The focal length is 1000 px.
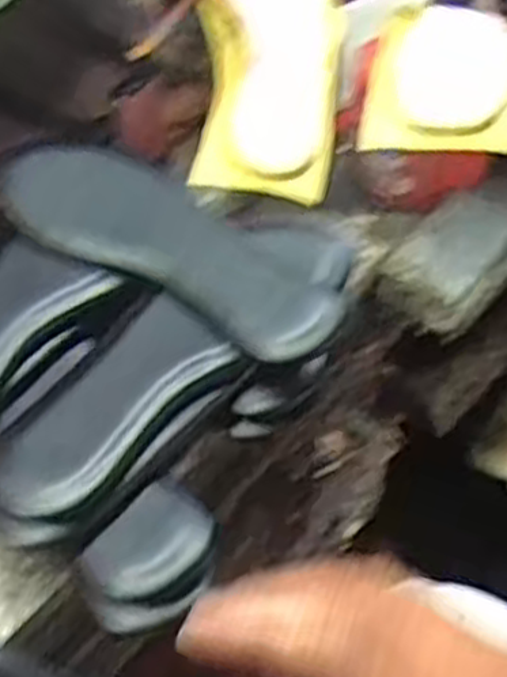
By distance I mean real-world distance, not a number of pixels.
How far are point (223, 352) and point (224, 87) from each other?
0.720 feet

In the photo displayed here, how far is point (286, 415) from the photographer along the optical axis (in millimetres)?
567

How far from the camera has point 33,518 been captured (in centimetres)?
48.2

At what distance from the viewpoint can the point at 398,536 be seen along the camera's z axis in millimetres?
861

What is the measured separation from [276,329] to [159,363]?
67 mm

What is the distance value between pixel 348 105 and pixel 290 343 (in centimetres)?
26.1

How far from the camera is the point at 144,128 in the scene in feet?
2.301

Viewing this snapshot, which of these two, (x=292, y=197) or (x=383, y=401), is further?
(x=383, y=401)

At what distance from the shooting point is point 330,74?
2.296ft

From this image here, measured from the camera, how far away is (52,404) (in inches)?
20.45

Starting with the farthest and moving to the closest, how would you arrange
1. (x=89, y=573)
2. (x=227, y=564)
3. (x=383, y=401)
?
(x=383, y=401) > (x=227, y=564) > (x=89, y=573)

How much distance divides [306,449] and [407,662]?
348mm

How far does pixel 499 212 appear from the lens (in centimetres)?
71.1

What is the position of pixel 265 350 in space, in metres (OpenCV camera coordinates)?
(0.006, 0.006, 0.535)

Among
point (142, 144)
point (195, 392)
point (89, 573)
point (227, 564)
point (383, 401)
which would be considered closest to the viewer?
point (89, 573)

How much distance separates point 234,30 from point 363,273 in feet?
0.642

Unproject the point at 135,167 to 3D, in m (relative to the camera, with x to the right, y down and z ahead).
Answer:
(-0.074, -0.106, 0.618)

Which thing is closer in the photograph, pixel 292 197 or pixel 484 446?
pixel 292 197

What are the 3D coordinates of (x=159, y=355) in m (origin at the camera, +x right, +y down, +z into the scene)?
(-0.052, 0.009, 0.550)

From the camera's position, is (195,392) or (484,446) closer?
(195,392)

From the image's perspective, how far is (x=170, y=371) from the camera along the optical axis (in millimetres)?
541

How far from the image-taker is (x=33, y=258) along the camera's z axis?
1.944 feet

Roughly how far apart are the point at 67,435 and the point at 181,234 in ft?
0.504
